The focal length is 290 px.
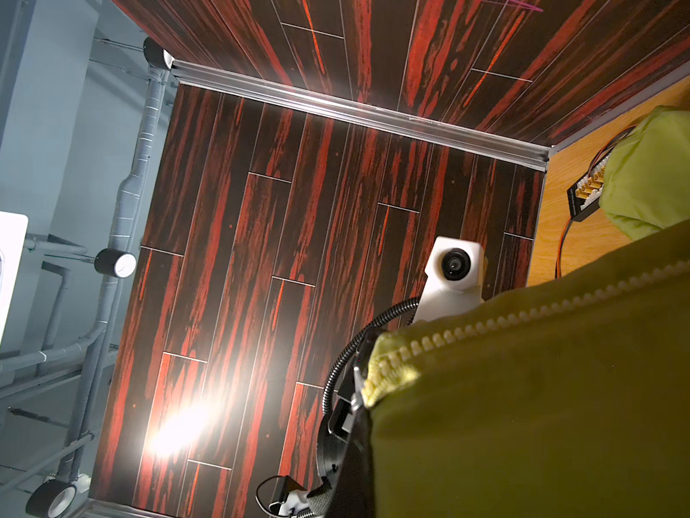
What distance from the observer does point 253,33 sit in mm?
556

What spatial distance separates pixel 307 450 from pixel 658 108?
886 mm

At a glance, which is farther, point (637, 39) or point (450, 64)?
point (450, 64)

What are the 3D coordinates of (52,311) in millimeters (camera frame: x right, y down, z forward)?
(-1908, 318, 2104)

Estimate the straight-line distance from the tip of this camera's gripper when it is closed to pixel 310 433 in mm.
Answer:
747

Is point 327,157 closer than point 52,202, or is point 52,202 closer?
point 327,157

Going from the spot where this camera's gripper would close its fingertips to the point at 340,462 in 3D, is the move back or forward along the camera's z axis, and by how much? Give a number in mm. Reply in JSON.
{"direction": "back", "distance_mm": 25}

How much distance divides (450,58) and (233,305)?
0.69 meters

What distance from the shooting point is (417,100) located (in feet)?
2.06

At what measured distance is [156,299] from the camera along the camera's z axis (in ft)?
2.55

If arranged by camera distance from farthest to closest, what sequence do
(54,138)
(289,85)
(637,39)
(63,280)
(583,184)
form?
(63,280)
(54,138)
(289,85)
(583,184)
(637,39)

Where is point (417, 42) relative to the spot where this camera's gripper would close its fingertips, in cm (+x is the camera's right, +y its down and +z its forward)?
(11.1, -38.1, 36.3)

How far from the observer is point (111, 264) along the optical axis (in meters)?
2.08

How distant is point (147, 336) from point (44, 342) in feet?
6.49

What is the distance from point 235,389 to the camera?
0.76 metres

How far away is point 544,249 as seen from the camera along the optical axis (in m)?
0.59

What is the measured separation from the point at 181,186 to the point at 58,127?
73.83 inches

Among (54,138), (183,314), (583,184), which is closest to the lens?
(583,184)

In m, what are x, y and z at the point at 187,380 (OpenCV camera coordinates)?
(-0.389, 0.283, 0.767)

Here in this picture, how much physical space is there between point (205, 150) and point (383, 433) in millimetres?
833

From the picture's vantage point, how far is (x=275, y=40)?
1.830ft

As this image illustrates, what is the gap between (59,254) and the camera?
2.08m

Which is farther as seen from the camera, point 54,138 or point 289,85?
point 54,138

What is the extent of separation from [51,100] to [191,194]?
74.38 inches

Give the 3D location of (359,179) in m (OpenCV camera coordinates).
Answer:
(0.041, -0.192, 0.746)

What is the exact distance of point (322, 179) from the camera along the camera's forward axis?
0.75 meters

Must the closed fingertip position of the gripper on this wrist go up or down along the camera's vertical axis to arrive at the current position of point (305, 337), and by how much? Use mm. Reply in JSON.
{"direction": "down", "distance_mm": 136}
